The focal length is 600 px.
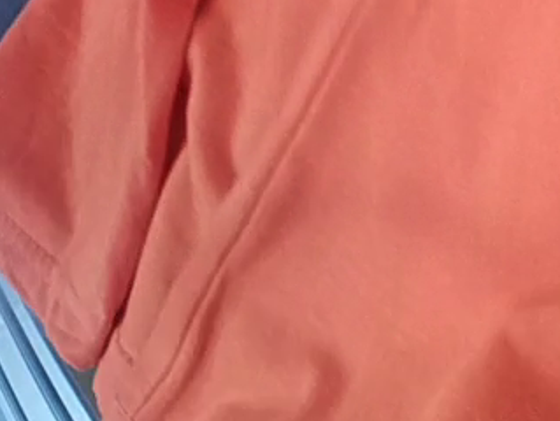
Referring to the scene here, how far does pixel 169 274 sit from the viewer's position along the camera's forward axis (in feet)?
0.480

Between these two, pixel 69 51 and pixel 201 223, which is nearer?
pixel 201 223

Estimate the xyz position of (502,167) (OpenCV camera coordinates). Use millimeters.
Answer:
(36, -7, 92)

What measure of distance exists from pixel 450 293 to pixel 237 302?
49 millimetres

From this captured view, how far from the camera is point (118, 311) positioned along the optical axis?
0.162 metres

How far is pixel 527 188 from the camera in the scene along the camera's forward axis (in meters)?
0.088

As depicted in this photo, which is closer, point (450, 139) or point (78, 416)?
point (450, 139)

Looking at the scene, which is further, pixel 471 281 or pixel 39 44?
pixel 39 44

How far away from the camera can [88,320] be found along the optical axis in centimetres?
16.5

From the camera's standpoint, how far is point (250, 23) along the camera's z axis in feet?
0.462

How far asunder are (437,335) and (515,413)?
1.9cm

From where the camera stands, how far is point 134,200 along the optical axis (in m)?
0.155

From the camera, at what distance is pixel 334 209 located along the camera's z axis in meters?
0.116

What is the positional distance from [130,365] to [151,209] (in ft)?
0.137

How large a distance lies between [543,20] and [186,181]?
0.299 ft

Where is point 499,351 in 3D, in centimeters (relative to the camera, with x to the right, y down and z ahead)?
(3.4, 2.1, 8.5)

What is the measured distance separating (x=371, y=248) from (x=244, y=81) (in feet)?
0.181

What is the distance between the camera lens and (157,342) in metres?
0.143

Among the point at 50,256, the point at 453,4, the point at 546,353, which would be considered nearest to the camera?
the point at 546,353

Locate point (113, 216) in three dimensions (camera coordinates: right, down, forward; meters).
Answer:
(-0.046, 0.001, 0.161)

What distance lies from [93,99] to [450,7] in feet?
0.384

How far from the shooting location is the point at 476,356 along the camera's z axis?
88 millimetres

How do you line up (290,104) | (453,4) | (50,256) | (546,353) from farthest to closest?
1. (50,256)
2. (290,104)
3. (453,4)
4. (546,353)
